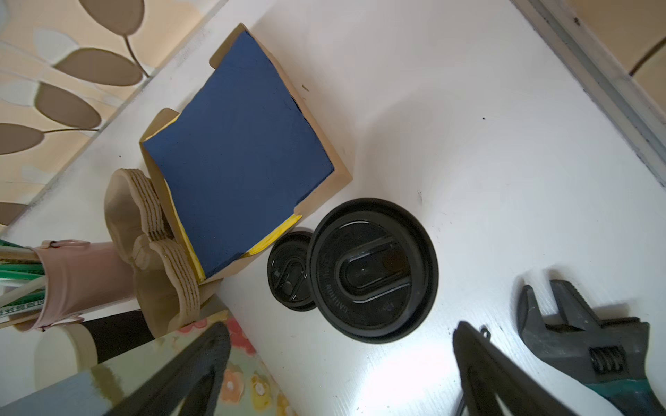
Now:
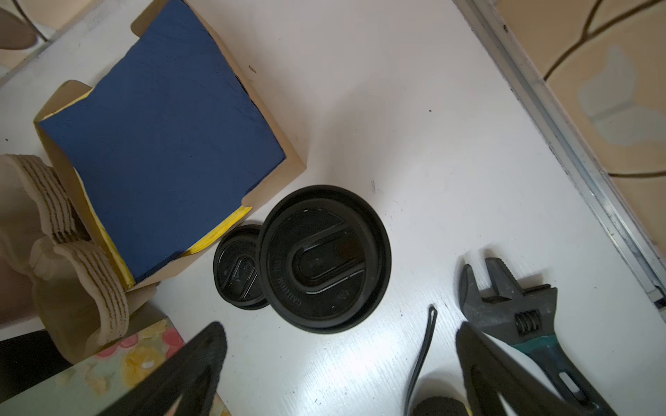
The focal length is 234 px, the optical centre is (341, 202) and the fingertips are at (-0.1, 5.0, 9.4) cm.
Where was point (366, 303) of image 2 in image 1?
[412, 317]
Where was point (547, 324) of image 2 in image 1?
[635, 366]
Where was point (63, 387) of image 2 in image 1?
[158, 350]
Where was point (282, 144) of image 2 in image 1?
[331, 156]
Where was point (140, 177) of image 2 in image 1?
[212, 187]
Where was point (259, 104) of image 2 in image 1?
[310, 120]
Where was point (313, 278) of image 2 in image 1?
[359, 287]
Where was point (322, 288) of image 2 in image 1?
[368, 298]
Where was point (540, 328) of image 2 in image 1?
[625, 369]
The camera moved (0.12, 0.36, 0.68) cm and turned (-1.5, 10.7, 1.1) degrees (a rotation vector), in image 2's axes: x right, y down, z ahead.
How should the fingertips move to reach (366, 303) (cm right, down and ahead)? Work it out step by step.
Match in image 1: (412, 317)
Lens distortion: small
Corrected for the turn = (412, 317) rotated by (1.5, -10.7, -1.1) degrees = (368, 304)
Disparity in x = 368 - 366 = 2 px, too small to triangulate
Estimated depth ~ 14.1 cm
Right of the camera ~ 1.5 cm
Down from the camera ~ 5.7 cm
From the fingertips = (right, down, depth) - fingertips = (1.5, 5.7, 14.1) - (-0.1, 5.0, 9.4) = (1.6, 0.7, 4.7) cm
Between the fingers? no
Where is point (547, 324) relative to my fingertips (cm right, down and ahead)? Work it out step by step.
Match in image 1: (635, 366)
Lens distortion: small
Corrected for the turn = (635, 366) rotated by (1.5, -10.7, -1.1) degrees = (542, 325)
Disparity in x = 542 - 547 = -5 px, too small to triangulate
Estimated depth ~ 21.6 cm
Right of the camera ~ 19.1 cm
Down from the camera ~ 10.7 cm
From the fingertips = (right, down, depth) - fingertips = (19.1, 10.7, 21.6) - (-0.1, 5.0, 9.4) = (19.2, 5.7, 12.2) cm
Between the fingers? no
